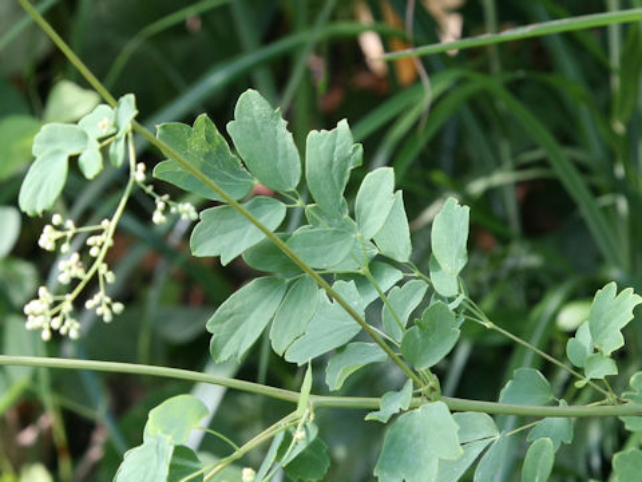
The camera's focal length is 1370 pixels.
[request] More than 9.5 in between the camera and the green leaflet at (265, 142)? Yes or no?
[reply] yes
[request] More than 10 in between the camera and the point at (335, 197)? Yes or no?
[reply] yes
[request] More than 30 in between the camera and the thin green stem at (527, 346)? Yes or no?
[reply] no
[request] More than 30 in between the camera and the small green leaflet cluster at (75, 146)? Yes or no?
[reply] no
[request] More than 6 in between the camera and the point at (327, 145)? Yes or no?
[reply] yes
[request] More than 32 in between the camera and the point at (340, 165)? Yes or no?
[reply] no
